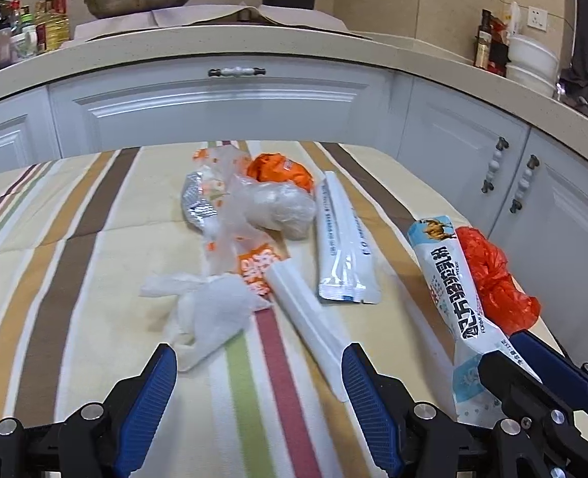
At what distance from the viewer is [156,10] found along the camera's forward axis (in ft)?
1.81

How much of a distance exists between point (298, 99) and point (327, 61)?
11.4 cm

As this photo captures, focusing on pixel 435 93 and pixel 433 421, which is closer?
pixel 433 421

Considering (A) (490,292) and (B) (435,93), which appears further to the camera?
(B) (435,93)

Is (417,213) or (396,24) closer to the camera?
(417,213)

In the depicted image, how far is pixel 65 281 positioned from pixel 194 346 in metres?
0.12

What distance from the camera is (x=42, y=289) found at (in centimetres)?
16.7

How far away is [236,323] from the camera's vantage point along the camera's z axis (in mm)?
154

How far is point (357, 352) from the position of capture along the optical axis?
10.5 centimetres

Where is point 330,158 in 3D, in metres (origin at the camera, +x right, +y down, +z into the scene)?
(0.048, -0.105, 0.398)

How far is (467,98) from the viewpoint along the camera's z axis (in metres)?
0.54

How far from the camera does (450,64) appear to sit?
0.53 meters

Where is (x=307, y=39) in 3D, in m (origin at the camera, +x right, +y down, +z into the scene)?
(0.040, -0.423, 0.569)

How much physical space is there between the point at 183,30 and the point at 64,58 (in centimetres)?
23.2

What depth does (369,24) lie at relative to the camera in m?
0.88

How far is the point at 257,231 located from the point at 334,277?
59 mm

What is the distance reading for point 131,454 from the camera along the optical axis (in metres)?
0.06
